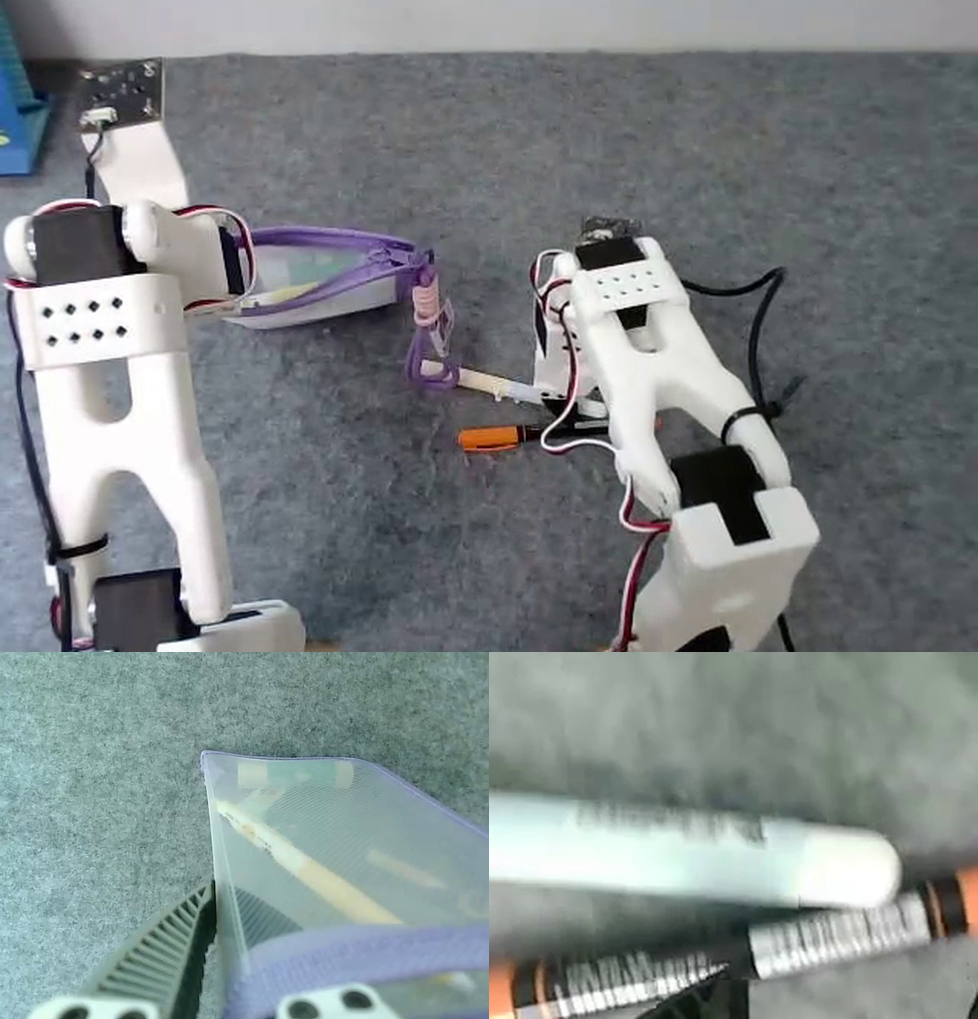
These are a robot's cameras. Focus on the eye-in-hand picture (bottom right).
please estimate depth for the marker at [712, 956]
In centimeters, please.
Looks like 13.6 cm.
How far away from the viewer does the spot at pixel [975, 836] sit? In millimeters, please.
Close to 129 mm.
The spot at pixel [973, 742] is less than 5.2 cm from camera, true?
no
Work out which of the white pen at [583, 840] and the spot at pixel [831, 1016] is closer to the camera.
Should be the white pen at [583, 840].
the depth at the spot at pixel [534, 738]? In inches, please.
Maybe 5.0 in.
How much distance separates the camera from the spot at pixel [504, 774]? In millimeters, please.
It's 129 mm away.
